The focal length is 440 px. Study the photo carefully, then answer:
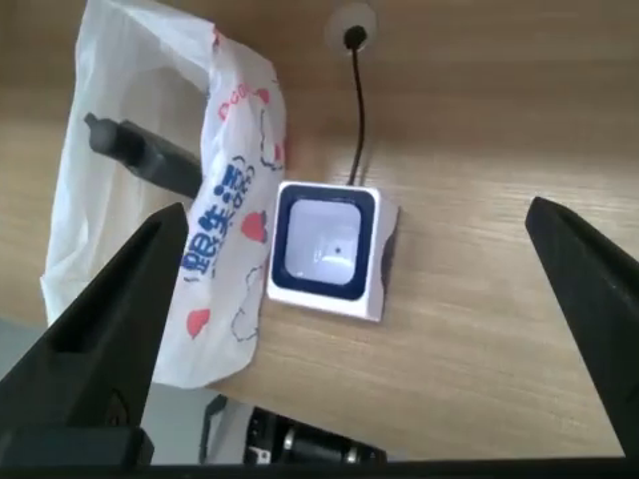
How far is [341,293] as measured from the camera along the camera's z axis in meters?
0.348

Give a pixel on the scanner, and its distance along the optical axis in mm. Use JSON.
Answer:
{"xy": [325, 250], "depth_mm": 356}

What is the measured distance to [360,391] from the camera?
369 millimetres

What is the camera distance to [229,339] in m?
0.416

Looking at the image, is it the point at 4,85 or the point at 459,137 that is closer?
the point at 459,137

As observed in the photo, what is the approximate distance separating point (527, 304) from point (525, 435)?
0.098m

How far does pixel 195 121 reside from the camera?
0.475m

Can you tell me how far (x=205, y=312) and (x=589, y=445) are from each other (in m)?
0.318

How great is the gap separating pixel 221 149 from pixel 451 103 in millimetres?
206

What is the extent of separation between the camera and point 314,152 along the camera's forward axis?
1.392 feet

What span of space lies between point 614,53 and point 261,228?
0.332m

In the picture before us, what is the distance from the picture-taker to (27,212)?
0.548 metres

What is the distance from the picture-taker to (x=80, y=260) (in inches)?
17.08

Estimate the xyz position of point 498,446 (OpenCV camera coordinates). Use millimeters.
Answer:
(136, 157, 328)

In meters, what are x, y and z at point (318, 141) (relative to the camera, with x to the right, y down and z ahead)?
(-0.001, -0.096, 0.425)

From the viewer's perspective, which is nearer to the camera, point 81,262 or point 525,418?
point 525,418

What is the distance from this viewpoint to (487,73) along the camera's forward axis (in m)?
0.379
